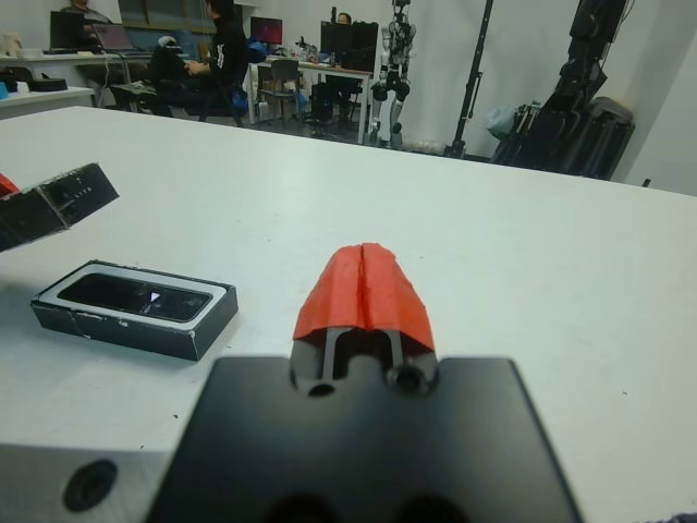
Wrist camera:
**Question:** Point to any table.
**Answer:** (x=610, y=283)

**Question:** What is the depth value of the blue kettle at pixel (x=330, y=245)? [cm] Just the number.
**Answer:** Not in frame.

